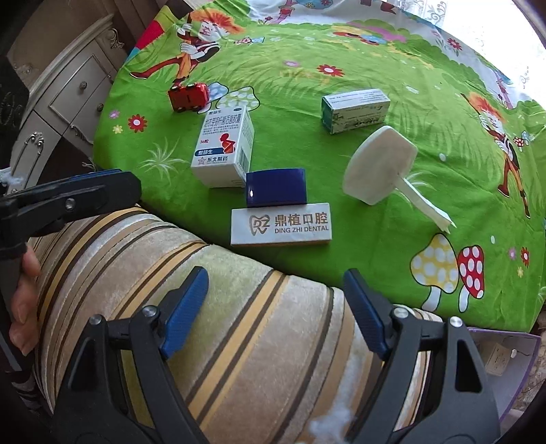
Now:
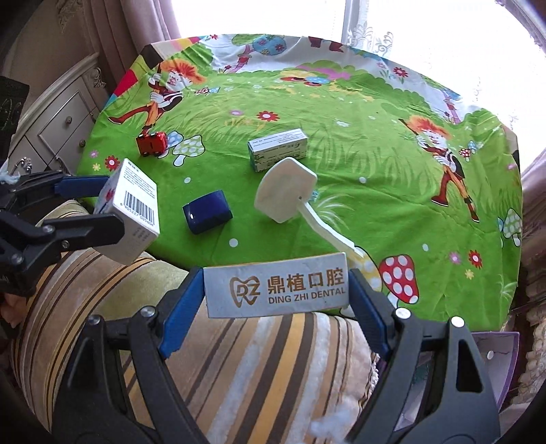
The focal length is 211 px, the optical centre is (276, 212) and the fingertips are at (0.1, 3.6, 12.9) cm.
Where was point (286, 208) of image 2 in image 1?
[379, 183]
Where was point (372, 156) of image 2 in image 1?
[446, 130]
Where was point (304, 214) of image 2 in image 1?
[404, 192]
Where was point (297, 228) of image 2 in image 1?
[384, 208]
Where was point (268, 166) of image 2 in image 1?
[345, 129]
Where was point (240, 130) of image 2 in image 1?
[300, 83]
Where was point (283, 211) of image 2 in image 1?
[374, 187]
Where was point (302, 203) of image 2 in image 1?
[401, 178]
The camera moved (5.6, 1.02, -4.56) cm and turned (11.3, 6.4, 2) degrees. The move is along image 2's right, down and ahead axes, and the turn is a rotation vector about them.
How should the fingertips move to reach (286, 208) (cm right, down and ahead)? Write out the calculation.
Same point in image 1: (379, 183)
Lens distortion: too large to triangulate
Depth by eye ≈ 21.5 cm
Right of the camera = (x - centre x) · depth / focal length = (286 - 276) · 21.5 / 211 = 1.0 cm
Down from the camera = (y - centre y) · depth / focal length = (208 - 212) · 21.5 / 211 = -0.4 cm
Offset = (right, down, depth) - fingertips = (1.0, -0.4, 21.5) - (0.1, 3.6, 12.9) = (0.9, -4.0, 8.6) cm
Is that point where the fingertips would close? no
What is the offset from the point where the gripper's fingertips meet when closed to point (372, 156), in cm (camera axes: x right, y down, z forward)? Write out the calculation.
Same point in image 1: (446, 130)
Lens distortion: too large to triangulate
Depth by eye ≈ 28.4 cm
Right of the camera ≈ 14.3 cm
Down from the camera ≈ -8.3 cm
Offset = (right, down, depth) - fingertips = (14.3, -8.3, 28.4) - (0.1, 3.6, 12.9) = (14.2, -11.9, 15.5) cm
Is that point where the fingertips would close? no
